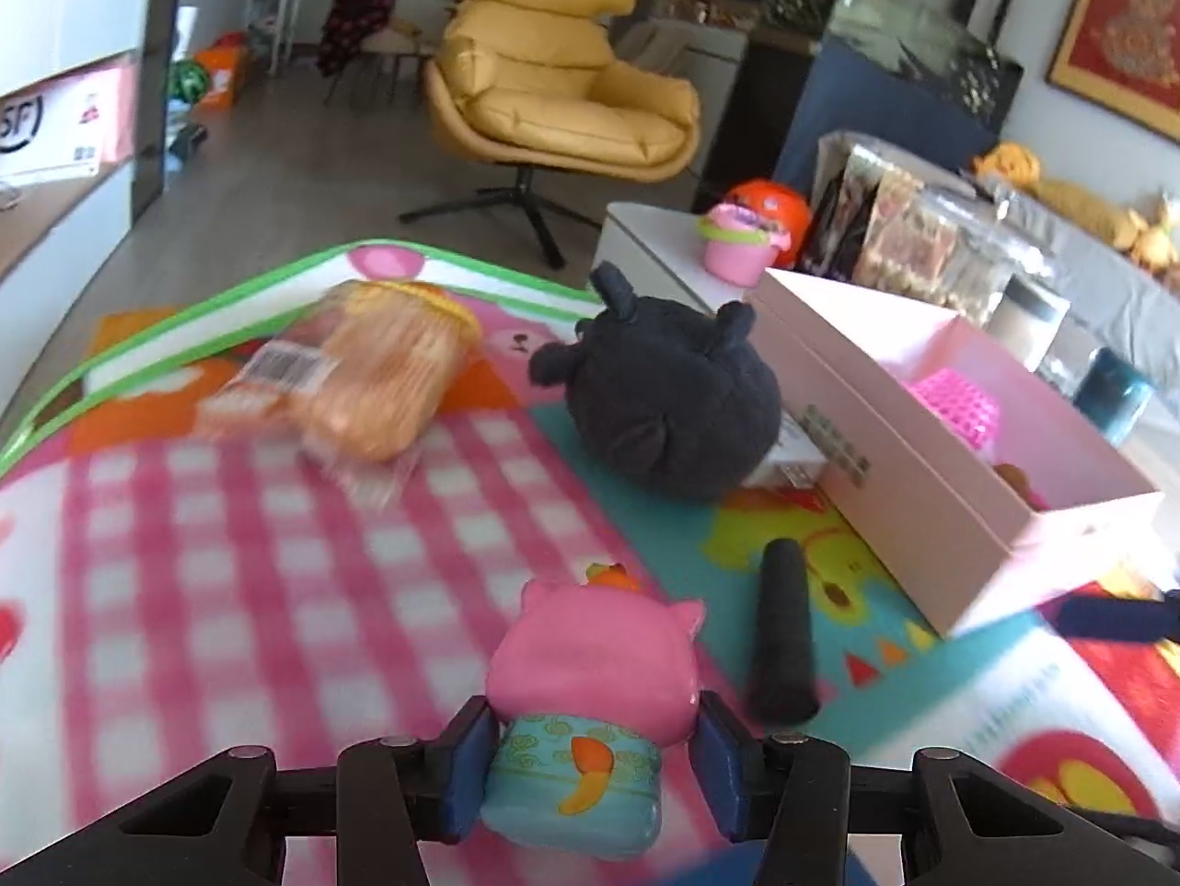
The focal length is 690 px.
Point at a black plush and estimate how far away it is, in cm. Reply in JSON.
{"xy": [670, 395], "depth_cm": 23.7}
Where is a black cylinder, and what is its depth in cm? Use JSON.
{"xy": [785, 635], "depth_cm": 21.3}
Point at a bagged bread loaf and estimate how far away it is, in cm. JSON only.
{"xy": [375, 377], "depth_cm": 22.7}
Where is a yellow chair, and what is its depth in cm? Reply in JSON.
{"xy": [560, 100], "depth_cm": 154.7}
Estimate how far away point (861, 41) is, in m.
1.729
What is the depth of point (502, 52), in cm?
171.1
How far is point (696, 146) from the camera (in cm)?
168.6
